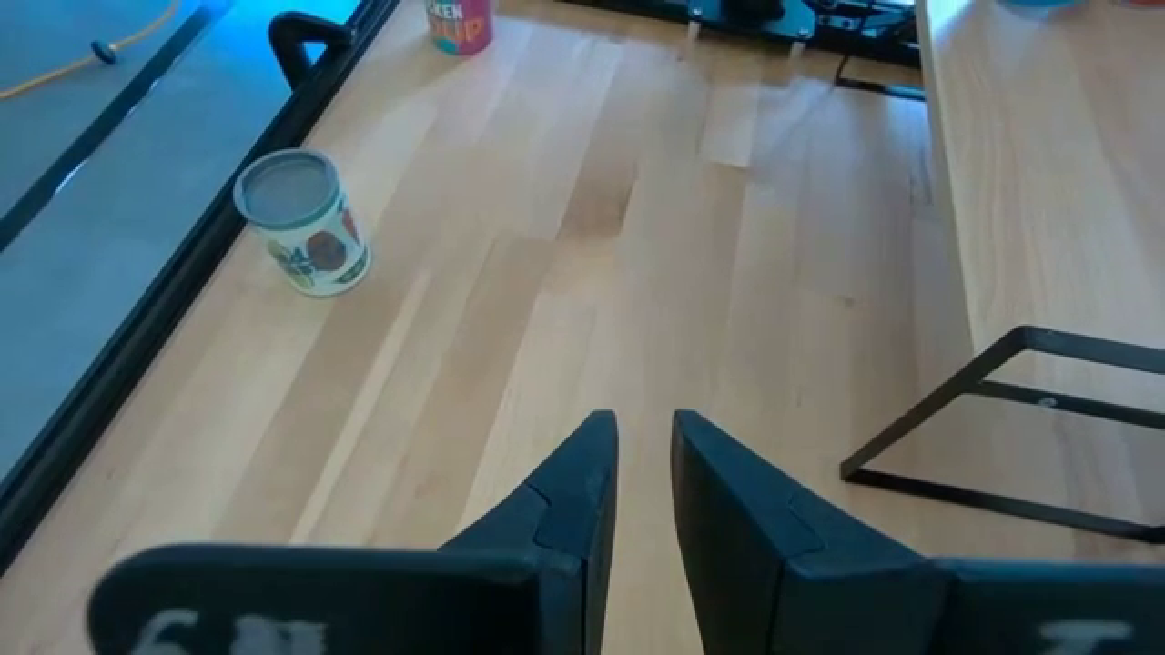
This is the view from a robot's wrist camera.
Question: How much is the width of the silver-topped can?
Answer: about 6.3 centimetres

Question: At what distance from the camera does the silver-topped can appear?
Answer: about 37.4 centimetres

